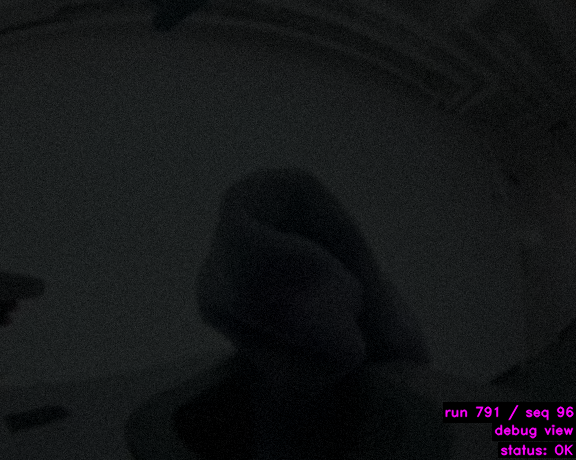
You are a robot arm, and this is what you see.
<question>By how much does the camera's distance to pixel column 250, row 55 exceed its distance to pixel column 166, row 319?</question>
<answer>Close to 0.436 meters.</answer>
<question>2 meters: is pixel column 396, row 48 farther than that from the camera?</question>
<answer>No.</answer>
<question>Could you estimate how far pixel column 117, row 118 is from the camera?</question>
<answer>Looks like 0.906 meters.</answer>
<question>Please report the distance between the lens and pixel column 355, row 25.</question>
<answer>Roughly 1.089 meters from the viewpoint.</answer>
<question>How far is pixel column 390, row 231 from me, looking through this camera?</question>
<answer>Somewhere near 1.167 meters.</answer>
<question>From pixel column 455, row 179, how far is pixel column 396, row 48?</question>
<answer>Estimated: 0.992 meters.</answer>
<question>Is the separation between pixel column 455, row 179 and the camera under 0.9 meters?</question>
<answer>No.</answer>
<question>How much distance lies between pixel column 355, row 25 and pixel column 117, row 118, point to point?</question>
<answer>Somewhere around 1.364 meters.</answer>
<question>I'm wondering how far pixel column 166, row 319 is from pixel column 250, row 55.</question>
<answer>Roughly 1.441 meters.</answer>
